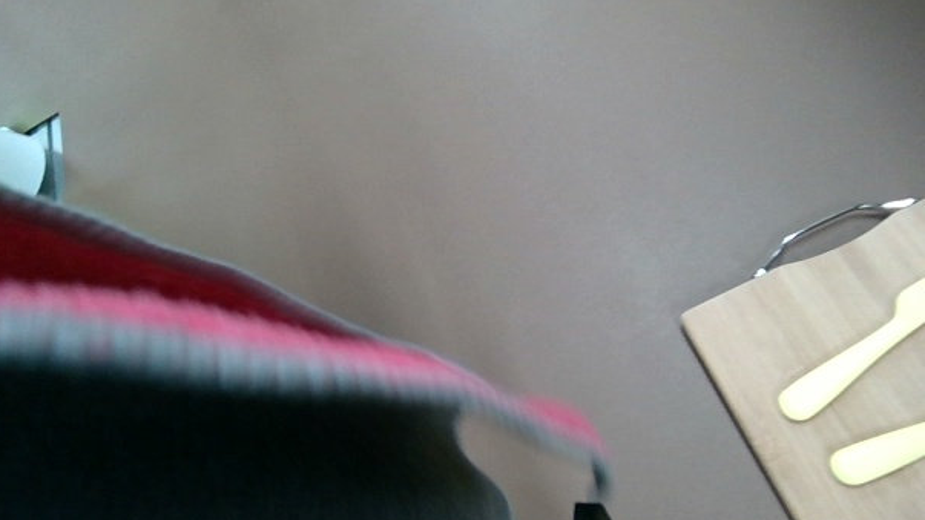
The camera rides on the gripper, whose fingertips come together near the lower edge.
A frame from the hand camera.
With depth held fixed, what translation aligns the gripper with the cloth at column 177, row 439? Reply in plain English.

Needs 4.8 cm left and 3.1 cm up to point at the cloth.

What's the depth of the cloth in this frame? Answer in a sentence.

It's roughly 13.3 cm from the lens.

